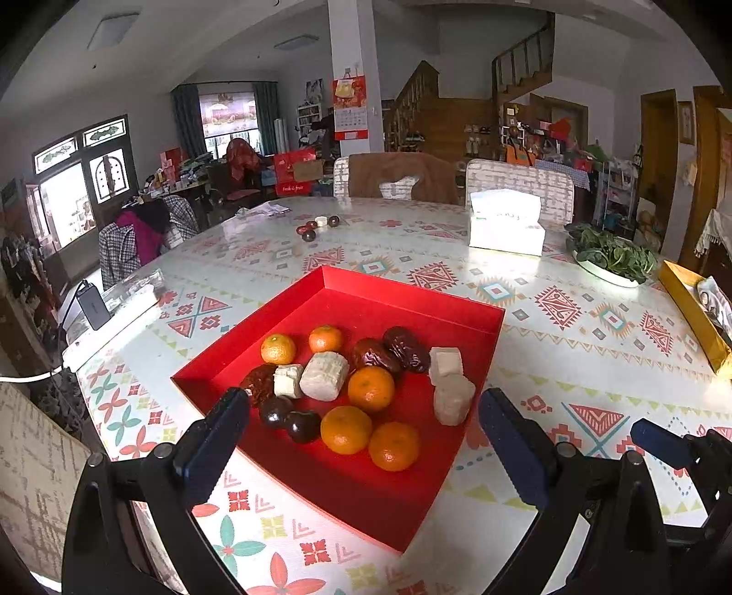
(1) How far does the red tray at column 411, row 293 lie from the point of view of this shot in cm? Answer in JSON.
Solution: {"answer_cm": 30}
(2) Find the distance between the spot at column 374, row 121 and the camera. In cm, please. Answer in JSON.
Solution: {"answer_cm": 229}
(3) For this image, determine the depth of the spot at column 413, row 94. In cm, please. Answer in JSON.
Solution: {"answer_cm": 320}
